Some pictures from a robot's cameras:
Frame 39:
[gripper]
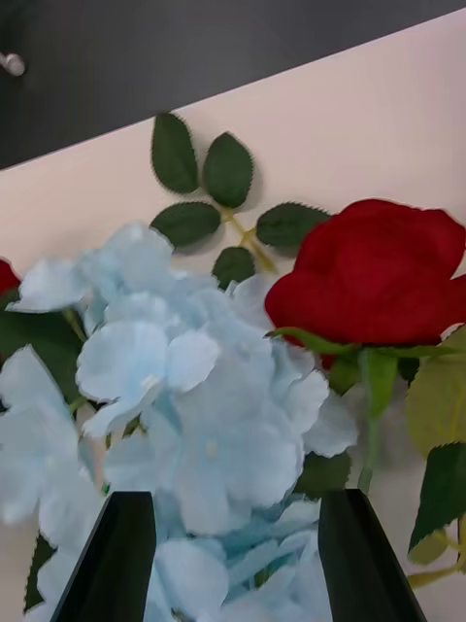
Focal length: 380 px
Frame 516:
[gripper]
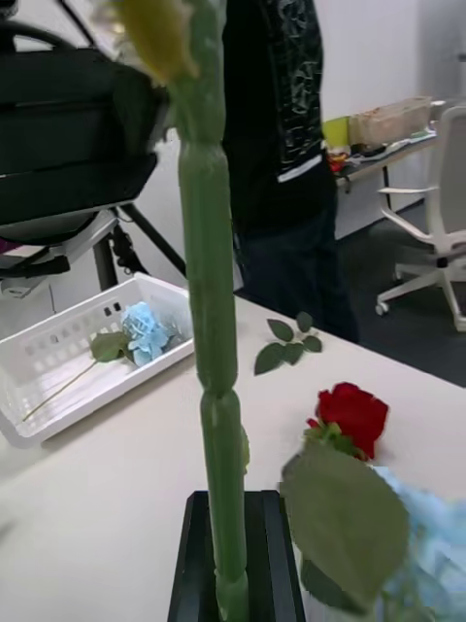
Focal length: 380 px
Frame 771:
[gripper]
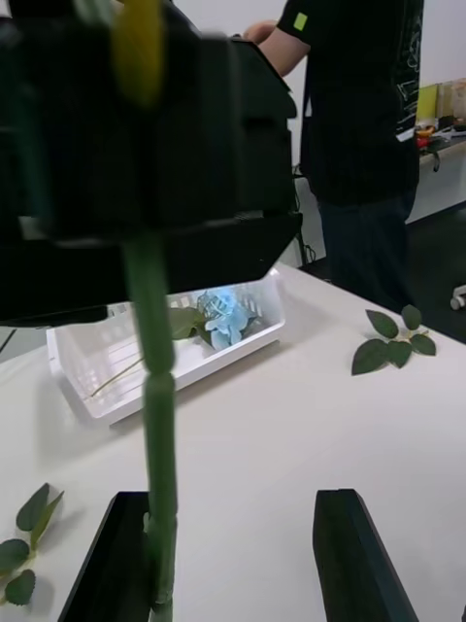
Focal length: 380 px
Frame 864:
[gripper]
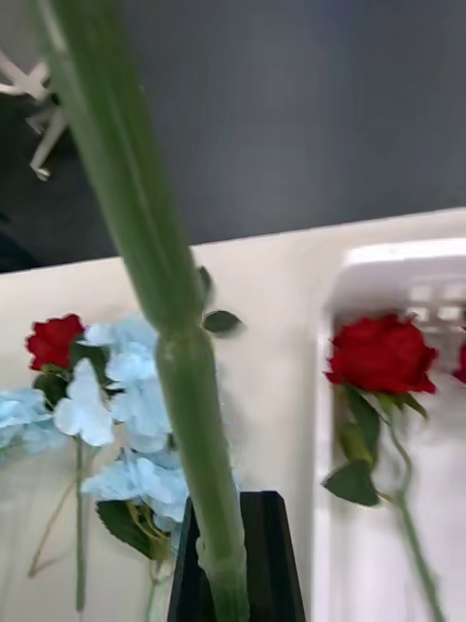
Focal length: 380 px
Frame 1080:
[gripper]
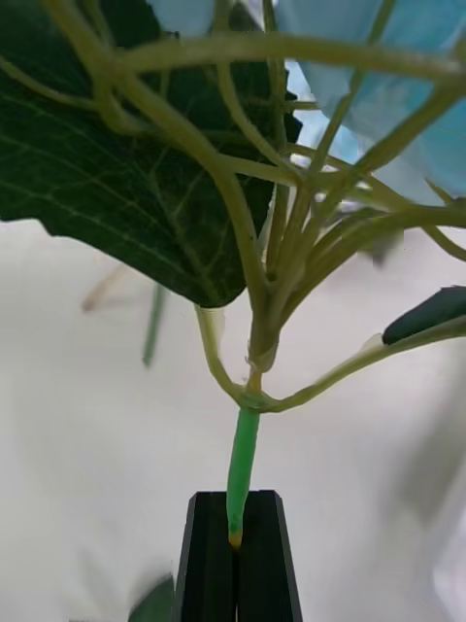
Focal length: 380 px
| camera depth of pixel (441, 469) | 26 centimetres |
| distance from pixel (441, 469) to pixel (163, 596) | 22 centimetres |
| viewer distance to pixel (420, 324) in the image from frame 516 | 188 centimetres |
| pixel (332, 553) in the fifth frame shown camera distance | 27 centimetres |
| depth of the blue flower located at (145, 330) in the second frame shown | 70 centimetres |
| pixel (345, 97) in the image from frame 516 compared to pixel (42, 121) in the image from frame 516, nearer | Pixel (42, 121) in the image from frame 516 |
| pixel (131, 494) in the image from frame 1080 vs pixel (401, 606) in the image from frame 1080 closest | Pixel (401, 606) in the image from frame 1080 |
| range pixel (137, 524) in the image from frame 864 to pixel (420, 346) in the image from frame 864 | 30 centimetres |
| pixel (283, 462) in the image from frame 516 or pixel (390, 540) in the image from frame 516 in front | Pixel (390, 540) in the image from frame 516 |
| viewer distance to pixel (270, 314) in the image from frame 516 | 79 centimetres |
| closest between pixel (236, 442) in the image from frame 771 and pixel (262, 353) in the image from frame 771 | Pixel (236, 442) in the image from frame 771 |
